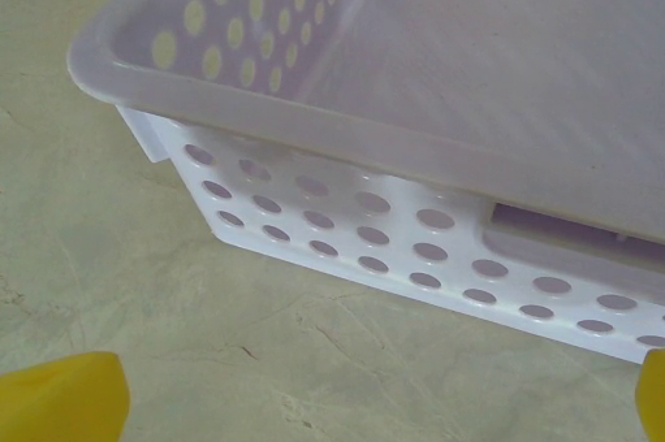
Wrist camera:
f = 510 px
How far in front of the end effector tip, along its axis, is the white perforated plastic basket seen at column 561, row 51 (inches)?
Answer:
Roughly 6.5 in
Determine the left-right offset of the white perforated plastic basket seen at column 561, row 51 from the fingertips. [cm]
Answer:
8.3 cm right
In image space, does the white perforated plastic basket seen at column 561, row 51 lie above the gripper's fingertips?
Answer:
Yes
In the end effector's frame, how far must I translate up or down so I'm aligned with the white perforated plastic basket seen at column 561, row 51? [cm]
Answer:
2.6 cm up
